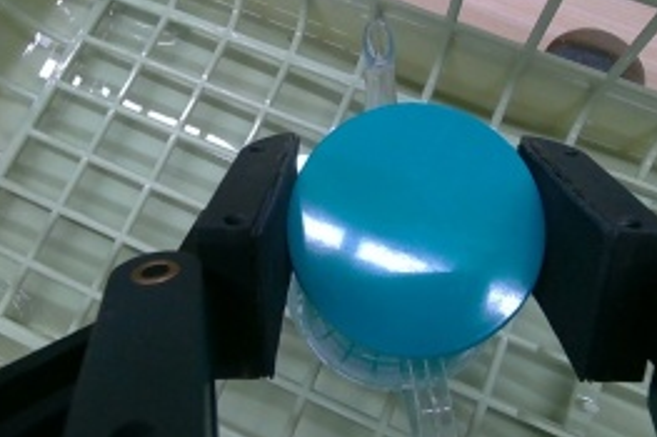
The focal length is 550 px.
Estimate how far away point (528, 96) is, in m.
0.215
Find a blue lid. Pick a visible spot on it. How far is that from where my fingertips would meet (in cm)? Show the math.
Where the fingertips would meet: pixel (399, 171), depth ~ 11.2 cm
Blue lid: pixel (413, 218), depth ~ 7.7 cm
Forward = object depth - fingertip depth = 7.7 - 11.2 = -3.5 cm
Right of the fingertips ~ -0.1 cm
Down from the fingertips ~ 0.5 cm
Total distance = sqrt(forward**2 + right**2 + down**2) = sqrt((-3.5)**2 + (-0.1)**2 + 0.5**2) = 3.5 cm
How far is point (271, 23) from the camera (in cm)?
23.8
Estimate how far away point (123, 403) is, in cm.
4.7
